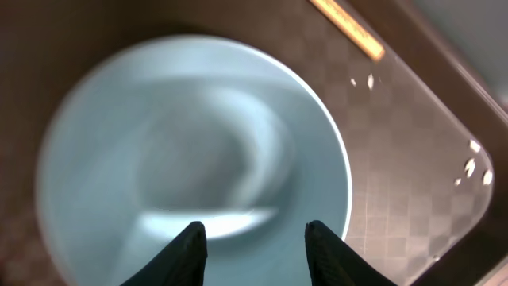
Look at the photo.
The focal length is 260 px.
- camera range to the brown tray located at (415,214): 14.7 cm
- the brown tray located at (415,214) sideways correction: right 9.3 cm
- the light-blue cup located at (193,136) left/right from fingers: left 3.3 cm
